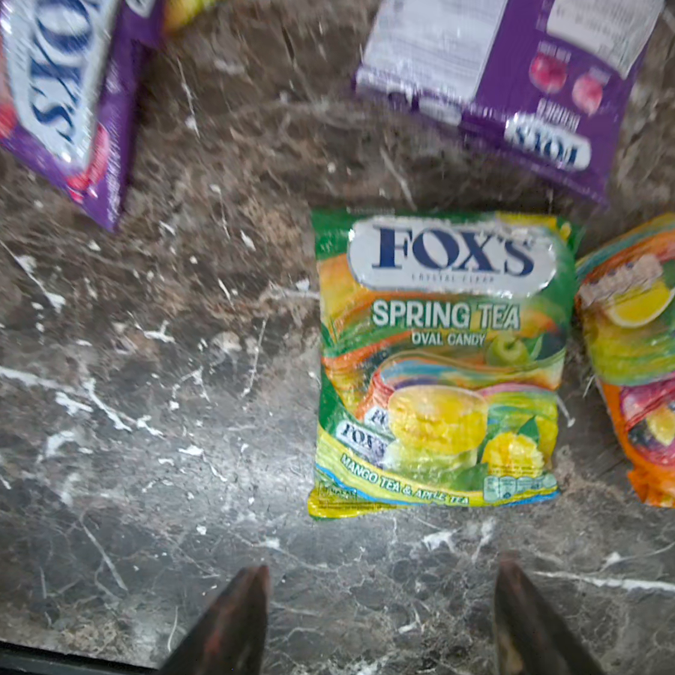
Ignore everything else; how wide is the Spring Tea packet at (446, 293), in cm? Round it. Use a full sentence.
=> To grasp the Spring Tea packet at (446, 293), the gripper must open about 12 cm.
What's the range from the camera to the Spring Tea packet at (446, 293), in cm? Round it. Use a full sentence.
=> The depth of the Spring Tea packet at (446, 293) is 18 cm.
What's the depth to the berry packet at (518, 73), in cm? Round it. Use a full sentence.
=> The berry packet at (518, 73) is at a depth of 18 cm.
